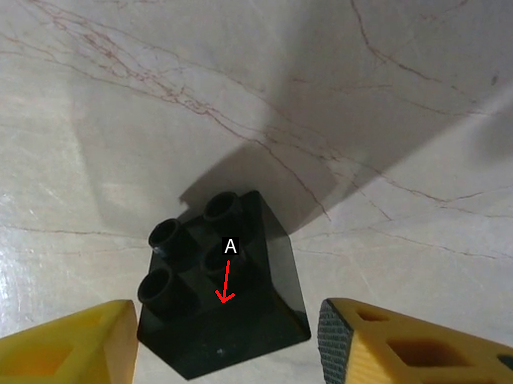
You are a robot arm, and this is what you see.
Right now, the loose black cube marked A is 2 centimetres from the gripper tips.
